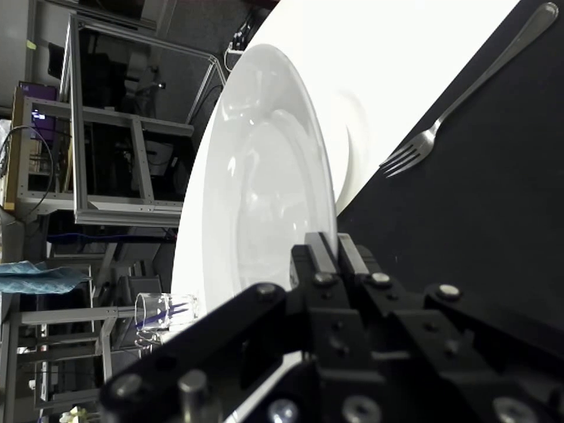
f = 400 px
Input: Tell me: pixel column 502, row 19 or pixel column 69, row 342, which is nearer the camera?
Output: Pixel column 502, row 19.
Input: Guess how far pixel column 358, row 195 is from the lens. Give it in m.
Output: 0.48 m.
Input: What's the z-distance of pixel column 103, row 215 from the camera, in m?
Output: 1.42 m.
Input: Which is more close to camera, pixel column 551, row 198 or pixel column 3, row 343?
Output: Pixel column 551, row 198.
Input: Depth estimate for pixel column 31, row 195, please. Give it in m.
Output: 1.94 m.
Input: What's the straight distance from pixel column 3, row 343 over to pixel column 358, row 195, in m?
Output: 2.84 m.
